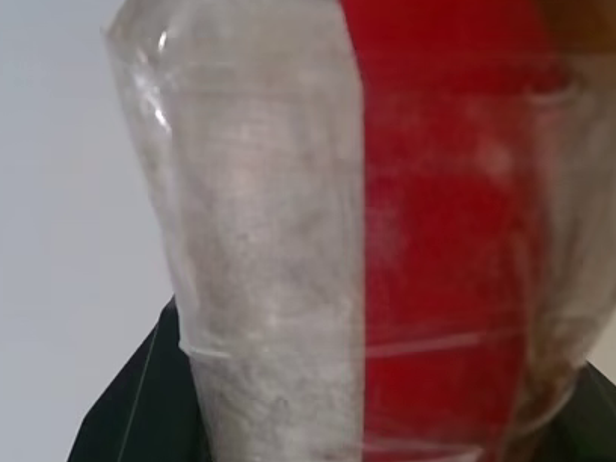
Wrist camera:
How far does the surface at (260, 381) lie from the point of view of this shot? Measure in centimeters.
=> Around 6.4 centimeters
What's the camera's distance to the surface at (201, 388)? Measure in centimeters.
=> Around 6.7 centimeters
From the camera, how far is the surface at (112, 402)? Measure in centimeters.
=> Around 6.5 centimeters
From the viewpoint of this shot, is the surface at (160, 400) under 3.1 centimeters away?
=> Nope
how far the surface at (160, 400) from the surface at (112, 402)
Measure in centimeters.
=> Around 0.6 centimeters
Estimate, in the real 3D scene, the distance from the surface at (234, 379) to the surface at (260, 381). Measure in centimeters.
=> Around 0.3 centimeters
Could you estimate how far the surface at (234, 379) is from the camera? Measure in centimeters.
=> Around 6.5 centimeters
